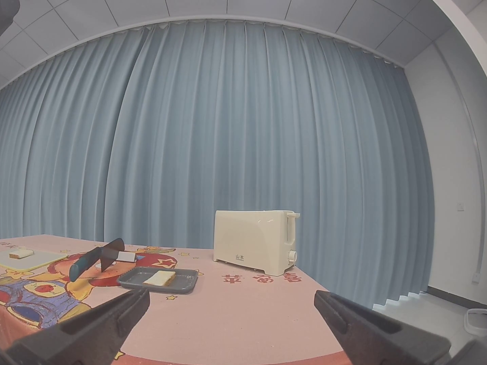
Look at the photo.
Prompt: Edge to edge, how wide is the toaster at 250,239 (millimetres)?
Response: 151 millimetres

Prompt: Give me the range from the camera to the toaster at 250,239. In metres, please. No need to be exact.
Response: 0.45 metres

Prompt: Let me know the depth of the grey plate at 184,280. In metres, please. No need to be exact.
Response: 0.35 metres

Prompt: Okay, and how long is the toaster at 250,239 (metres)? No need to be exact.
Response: 0.24 metres

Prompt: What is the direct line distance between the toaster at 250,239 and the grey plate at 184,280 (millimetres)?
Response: 193 millimetres

